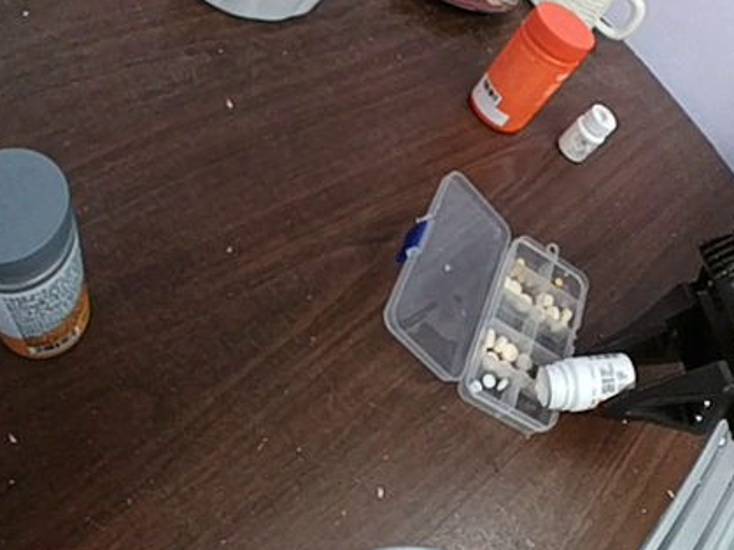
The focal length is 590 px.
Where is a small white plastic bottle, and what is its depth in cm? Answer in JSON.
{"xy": [573, 384], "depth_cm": 32.9}
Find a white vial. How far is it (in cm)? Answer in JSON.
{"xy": [584, 135], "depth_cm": 46.5}
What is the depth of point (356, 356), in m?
0.338
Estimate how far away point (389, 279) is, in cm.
36.8
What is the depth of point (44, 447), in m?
0.250
